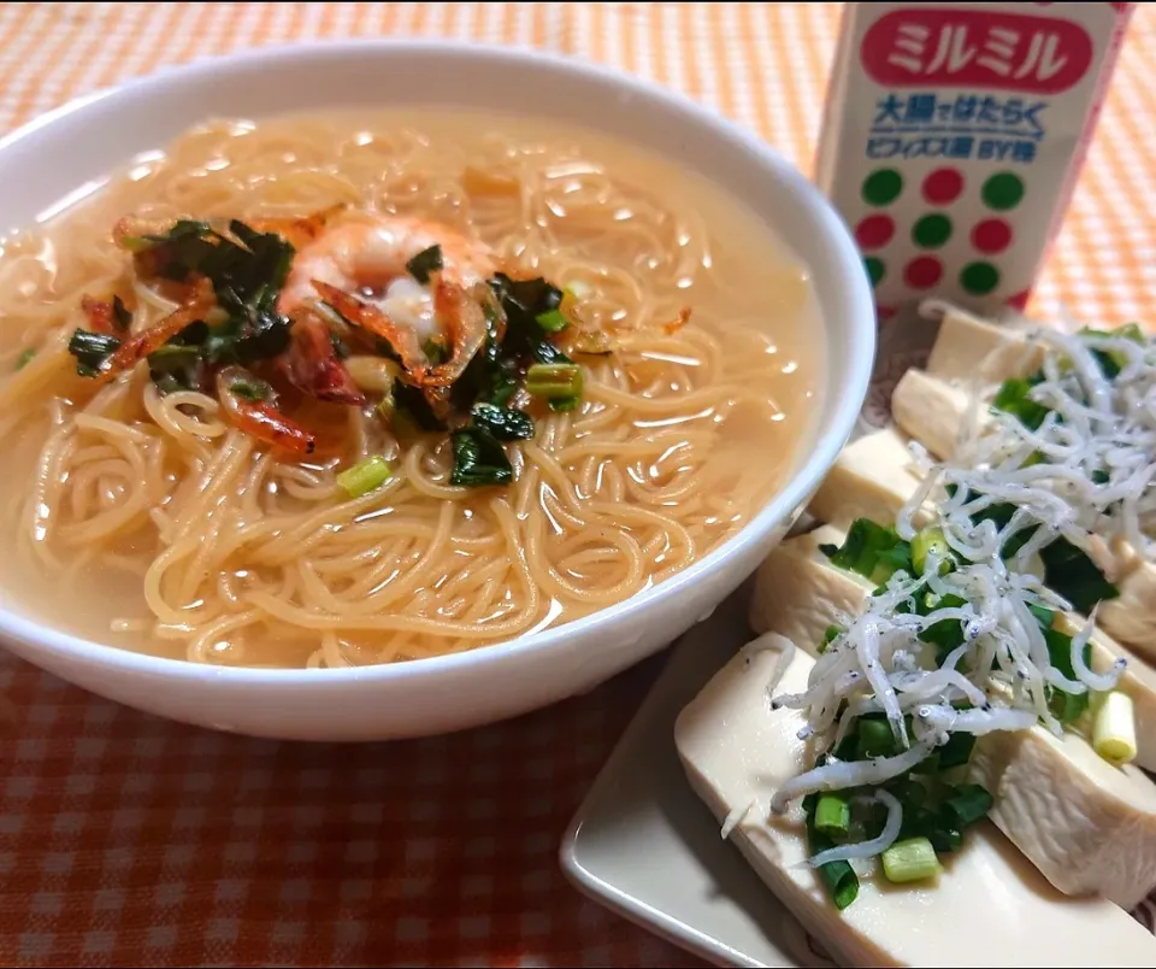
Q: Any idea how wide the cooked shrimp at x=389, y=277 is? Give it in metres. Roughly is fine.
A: 0.04
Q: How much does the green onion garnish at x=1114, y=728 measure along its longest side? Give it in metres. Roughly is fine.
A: 0.01
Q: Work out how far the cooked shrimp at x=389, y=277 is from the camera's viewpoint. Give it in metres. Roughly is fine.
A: 0.29
